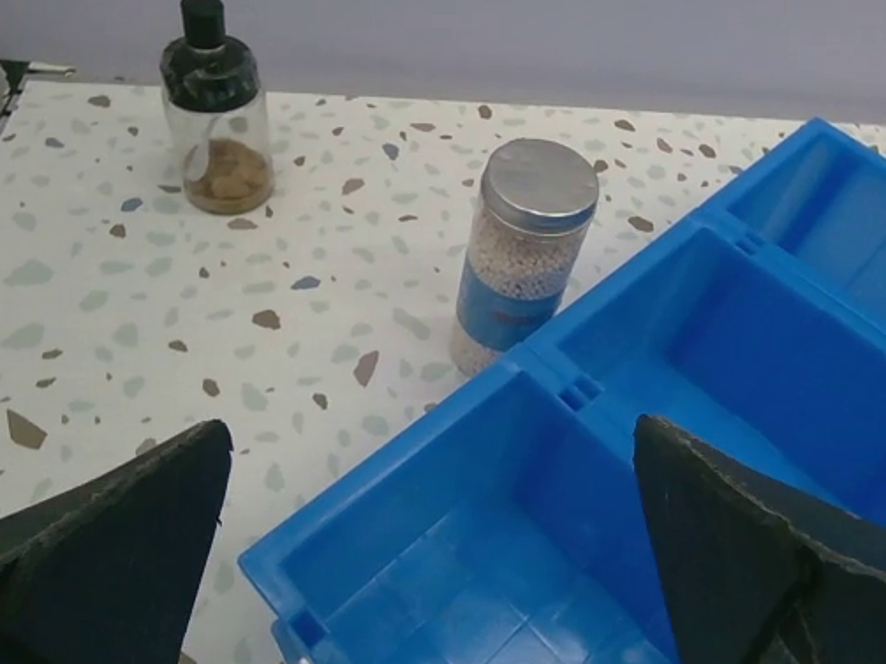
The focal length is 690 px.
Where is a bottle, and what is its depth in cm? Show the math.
Position in the image: (215, 103)
Edges: (166, 116), (262, 92)
Size in the image = sqrt((262 - 166)^2 + (116 - 92)^2) = 99 px
True size: about 6.3 cm
Depth = focal length * true size / size in the image = 690 * 6.3 / 99 = 43.9 cm
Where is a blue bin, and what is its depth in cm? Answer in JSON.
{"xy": [821, 323], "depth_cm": 36.3}
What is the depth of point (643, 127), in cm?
62.6
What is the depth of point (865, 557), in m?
0.073
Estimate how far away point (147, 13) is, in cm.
55.9
